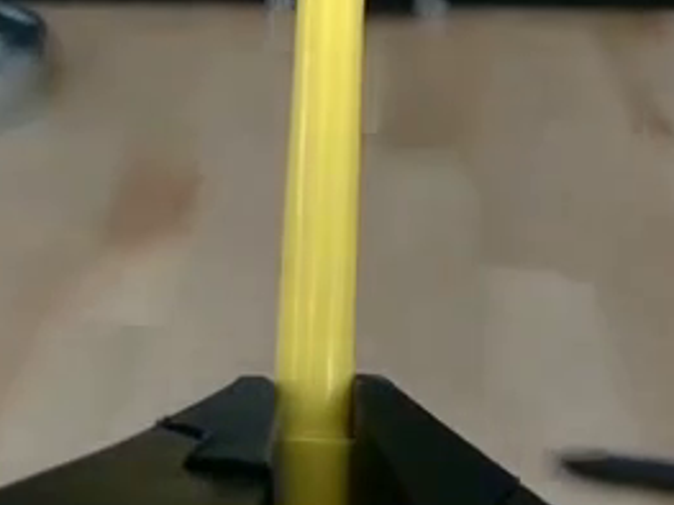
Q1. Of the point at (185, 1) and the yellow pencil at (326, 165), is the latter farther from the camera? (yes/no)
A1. no

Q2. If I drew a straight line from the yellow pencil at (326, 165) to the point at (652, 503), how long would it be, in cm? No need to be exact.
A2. 24

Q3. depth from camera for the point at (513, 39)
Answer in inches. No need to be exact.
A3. 24

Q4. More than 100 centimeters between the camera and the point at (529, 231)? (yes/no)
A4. no

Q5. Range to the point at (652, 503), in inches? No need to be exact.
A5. 12

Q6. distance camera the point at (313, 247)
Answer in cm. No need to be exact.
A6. 11

